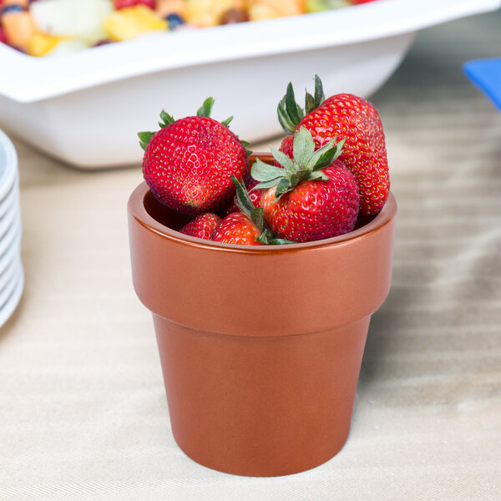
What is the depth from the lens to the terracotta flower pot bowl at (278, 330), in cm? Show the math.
Edge pixels: (142, 183), (330, 458)
Real span parallel to the image plane ≈ 13.1 cm
Span in pixels = √((330 - 142)² + (458 - 183)²) = 333 px
Focal length ≈ 1470 px
Distance = focal length × real span / span in pixels = 1470 × 13.1 / 333 = 57.8 cm
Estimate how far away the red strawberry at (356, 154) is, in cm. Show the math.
Edge pixels: (278, 102), (389, 189)
Real span parallel to the image plane ≈ 5.5 cm
Span in pixels = √((389 - 278)² + (189 - 102)²) = 141 px
Distance = focal length × real span / span in pixels = 1470 × 5.5 / 141 = 57.3 cm
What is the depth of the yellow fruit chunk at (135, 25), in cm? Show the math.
Edge pixels: (106, 34), (165, 20)
Real span parallel to the image plane ≈ 4.5 cm
Span in pixels = √((165 - 106)² + (34 - 20)²) = 61 px
Distance = focal length × real span / span in pixels = 1470 × 4.5 / 61 = 108.4 cm
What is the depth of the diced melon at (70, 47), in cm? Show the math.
Edge pixels: (45, 55), (89, 45)
Real span parallel to the image plane ≈ 3.1 cm
Span in pixels = √((89 - 45)² + (55 - 45)²) = 45 px
Distance = focal length × real span / span in pixels = 1470 × 3.1 / 45 = 101.3 cm
